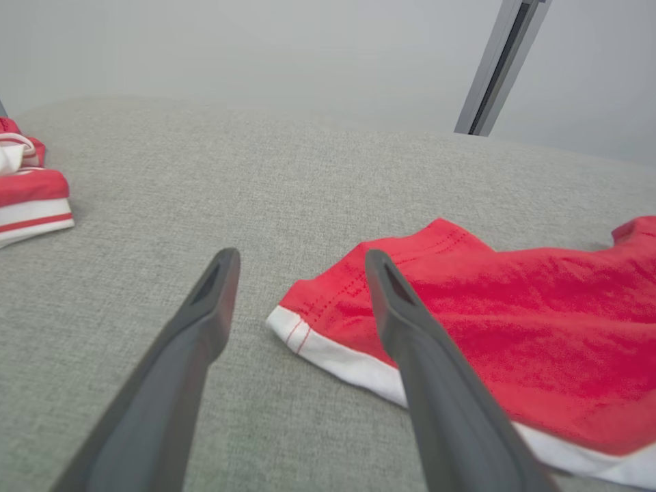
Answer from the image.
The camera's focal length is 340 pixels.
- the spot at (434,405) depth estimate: 6.3 cm
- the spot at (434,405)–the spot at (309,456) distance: 7.8 cm
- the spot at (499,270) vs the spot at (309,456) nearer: the spot at (309,456)
